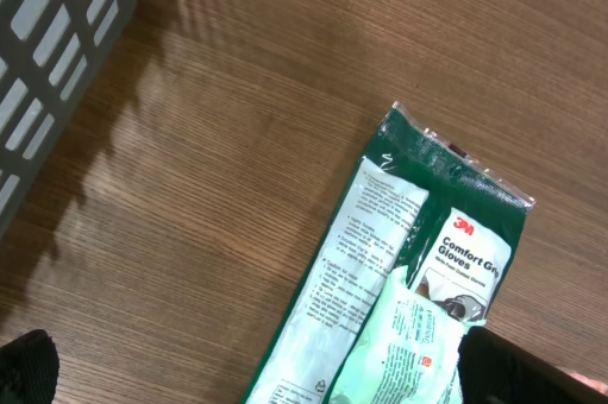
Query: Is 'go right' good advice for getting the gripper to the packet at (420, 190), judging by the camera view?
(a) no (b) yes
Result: b
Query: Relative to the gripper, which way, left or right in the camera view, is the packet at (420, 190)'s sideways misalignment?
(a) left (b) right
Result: b
